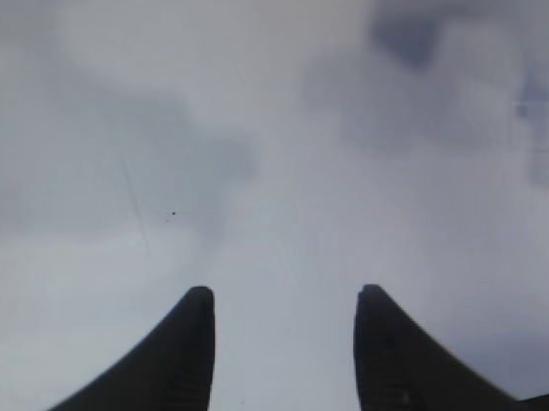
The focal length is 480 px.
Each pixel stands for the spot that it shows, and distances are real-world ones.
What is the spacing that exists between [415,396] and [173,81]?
0.582ft

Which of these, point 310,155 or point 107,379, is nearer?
point 107,379

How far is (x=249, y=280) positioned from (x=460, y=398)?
16.4 centimetres

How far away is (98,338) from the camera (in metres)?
0.231

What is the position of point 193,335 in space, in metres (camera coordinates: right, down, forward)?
(-0.016, 0.025, 0.094)

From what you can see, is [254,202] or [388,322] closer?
[388,322]

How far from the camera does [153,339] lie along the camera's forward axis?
92 mm

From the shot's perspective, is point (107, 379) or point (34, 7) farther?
point (34, 7)

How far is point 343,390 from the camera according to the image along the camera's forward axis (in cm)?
24.1

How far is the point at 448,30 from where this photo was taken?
0.720 ft

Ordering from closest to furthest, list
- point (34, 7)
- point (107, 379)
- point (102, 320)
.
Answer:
point (107, 379)
point (34, 7)
point (102, 320)

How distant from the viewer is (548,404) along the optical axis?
246 mm

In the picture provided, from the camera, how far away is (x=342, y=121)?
0.733 ft

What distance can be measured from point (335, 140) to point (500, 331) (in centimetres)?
12.5

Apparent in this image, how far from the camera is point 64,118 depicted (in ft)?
0.709

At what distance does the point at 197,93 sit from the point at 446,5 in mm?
120

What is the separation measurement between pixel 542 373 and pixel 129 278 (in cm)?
20.9

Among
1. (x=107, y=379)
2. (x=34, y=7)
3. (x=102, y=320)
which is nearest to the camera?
(x=107, y=379)

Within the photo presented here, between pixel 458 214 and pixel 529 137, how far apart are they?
4.9 centimetres

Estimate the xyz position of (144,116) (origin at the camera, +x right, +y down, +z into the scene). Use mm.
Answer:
(-59, -40, 218)

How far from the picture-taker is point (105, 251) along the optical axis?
22.6 cm

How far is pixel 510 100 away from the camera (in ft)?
0.740

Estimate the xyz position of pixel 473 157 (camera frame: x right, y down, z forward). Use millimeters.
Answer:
(94, -23, 229)
